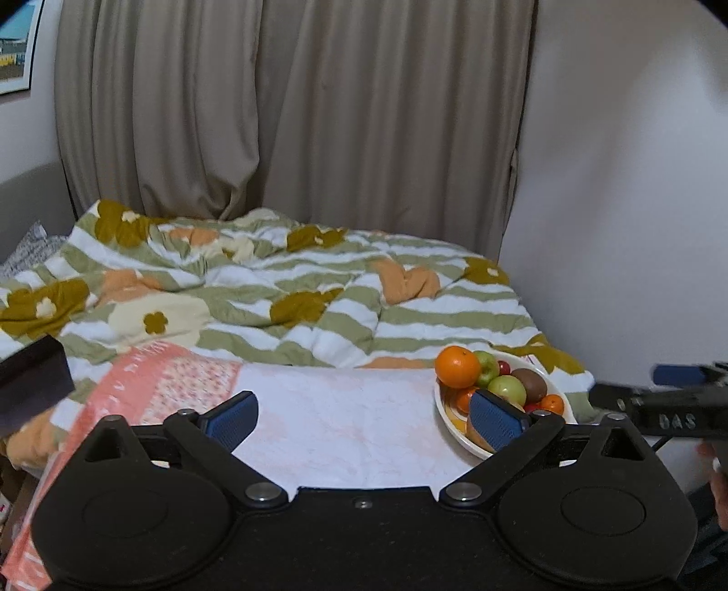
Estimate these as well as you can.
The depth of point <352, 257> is one thousand one hundred forty-eight millimetres.
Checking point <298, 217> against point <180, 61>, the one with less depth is point <180, 61>.
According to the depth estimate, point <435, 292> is one thousand twenty-nine millimetres from the camera.
